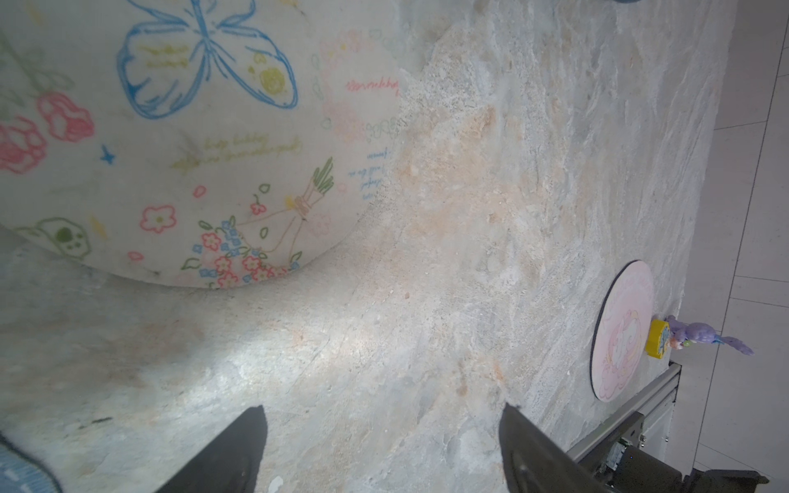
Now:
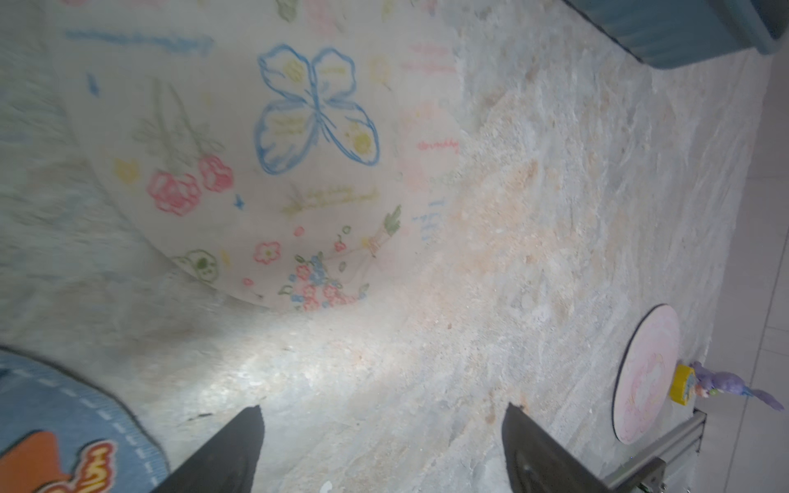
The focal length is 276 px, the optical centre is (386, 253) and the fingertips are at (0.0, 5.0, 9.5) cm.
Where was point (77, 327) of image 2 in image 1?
out of view
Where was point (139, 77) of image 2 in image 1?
out of view
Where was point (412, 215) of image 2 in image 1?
[348, 169]
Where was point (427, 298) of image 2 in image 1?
[377, 265]
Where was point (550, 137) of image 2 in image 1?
[507, 80]
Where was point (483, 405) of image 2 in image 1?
[453, 377]
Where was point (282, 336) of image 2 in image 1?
[196, 320]
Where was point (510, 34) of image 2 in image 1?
out of view
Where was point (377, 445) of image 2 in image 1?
[333, 431]
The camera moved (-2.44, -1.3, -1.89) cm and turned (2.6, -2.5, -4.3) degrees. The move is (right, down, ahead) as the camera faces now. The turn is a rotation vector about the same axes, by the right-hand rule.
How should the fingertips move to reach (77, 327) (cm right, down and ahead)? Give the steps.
Match in image 1: out of view, so can't triangulate
Depth by eye ≈ 9.8 cm
Right of the camera ≈ -11.1 cm
Down from the camera ≈ 2.4 cm
From the fingertips = (right, down, depth) - fingertips = (-11.1, 2.4, 9.8) - (0.0, 5.0, 9.5) = (-11.1, -2.6, 0.3) cm
Would the fingertips close on that exact spot? no
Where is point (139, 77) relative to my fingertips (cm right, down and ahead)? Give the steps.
Match in image 1: out of view, so can't triangulate
Depth by eye ≈ 9.7 cm
Right of the camera ≈ -8.7 cm
Down from the camera ≈ -5.8 cm
From the fingertips = (right, down, depth) - fingertips = (-8.7, -5.8, 9.7) - (0.0, 5.0, 9.5) = (-8.7, -10.8, 0.2) cm
Would the fingertips close on that exact spot? no
